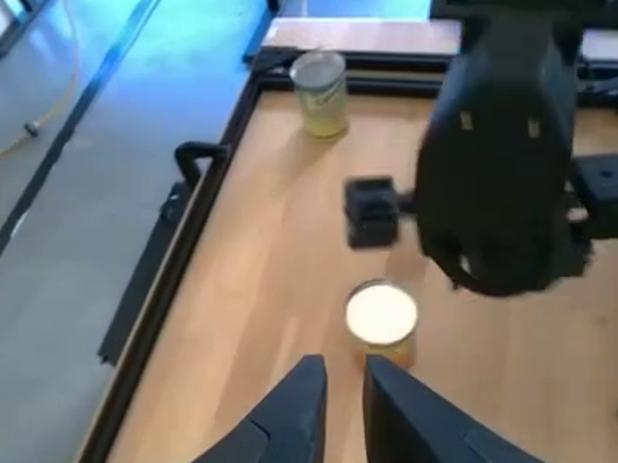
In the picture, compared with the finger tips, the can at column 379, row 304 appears higher.
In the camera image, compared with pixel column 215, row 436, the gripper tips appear higher.
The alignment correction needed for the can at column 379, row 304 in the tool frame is 0.066 m right and 0.118 m down.
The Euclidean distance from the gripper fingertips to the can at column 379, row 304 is 0.367 m.
